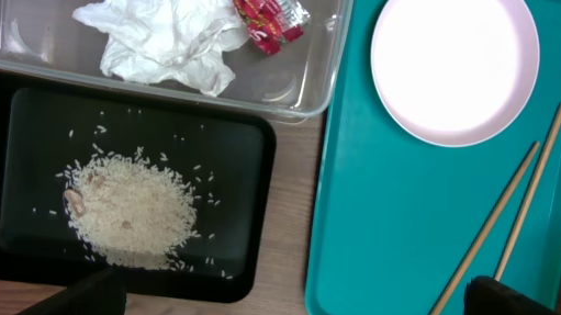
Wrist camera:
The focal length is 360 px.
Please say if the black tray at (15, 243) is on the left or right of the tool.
left

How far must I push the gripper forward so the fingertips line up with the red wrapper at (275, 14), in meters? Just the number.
0.298

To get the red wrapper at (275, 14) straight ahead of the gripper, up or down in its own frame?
up

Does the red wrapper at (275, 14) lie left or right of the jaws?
left

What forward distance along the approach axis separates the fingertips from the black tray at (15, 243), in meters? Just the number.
0.215

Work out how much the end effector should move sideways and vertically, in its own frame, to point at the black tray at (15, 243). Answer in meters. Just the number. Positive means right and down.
[-0.286, 0.159]

